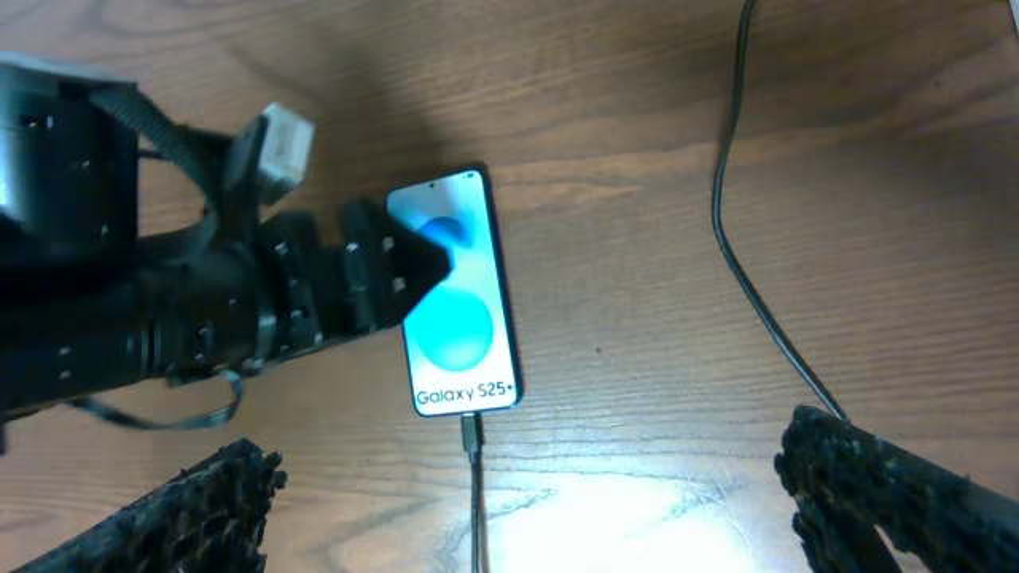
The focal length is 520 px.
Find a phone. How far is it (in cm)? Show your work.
Position in the image: (457, 325)
Edges: (434, 180), (470, 411)
Apparent span = √((470 - 434)² + (411 - 180)²) = 234 px
Actual span ≈ 15.4 cm
Depth = focal length × actual span / apparent span = 520 × 15.4 / 234 = 34.2 cm
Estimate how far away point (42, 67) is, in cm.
16.2
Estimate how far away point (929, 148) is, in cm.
27.6
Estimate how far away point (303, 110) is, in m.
0.390
